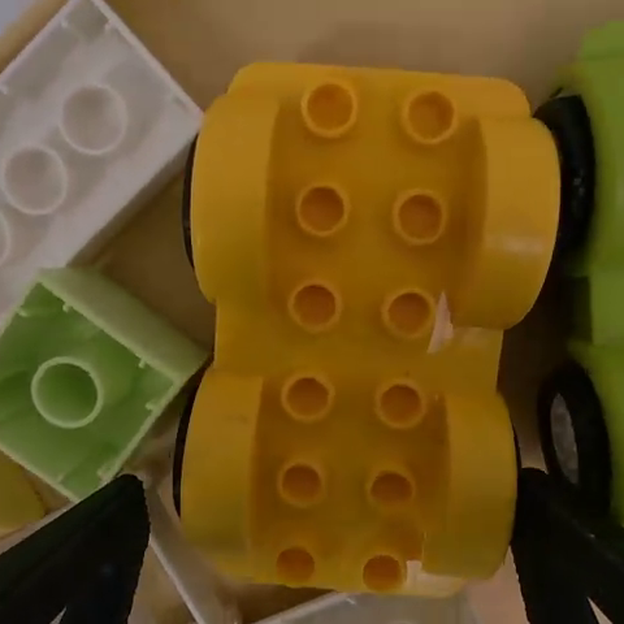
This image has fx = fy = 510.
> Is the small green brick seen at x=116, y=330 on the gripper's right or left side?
left
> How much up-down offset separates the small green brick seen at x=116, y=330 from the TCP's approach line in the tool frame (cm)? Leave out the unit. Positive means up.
3.1
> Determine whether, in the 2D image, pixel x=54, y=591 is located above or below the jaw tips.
below
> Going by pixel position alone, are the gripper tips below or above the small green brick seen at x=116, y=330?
below
